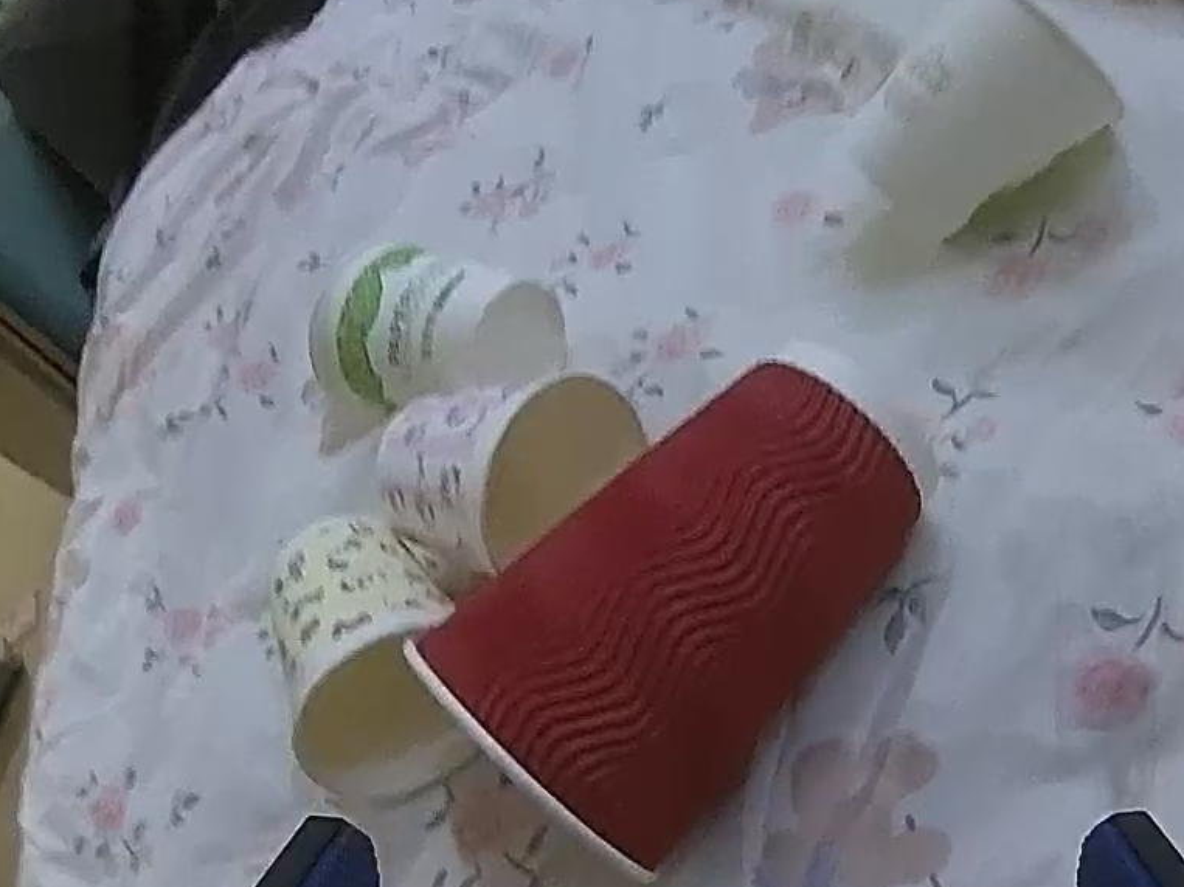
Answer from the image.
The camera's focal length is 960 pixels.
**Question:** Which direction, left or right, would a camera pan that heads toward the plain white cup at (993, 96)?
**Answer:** right

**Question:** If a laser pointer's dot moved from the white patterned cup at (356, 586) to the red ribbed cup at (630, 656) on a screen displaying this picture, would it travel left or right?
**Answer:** right

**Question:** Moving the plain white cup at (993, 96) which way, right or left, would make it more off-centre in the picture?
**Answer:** right

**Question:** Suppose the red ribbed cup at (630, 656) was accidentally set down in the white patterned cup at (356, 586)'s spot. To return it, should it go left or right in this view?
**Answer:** right

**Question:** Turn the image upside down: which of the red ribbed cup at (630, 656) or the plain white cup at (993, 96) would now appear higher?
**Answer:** the red ribbed cup

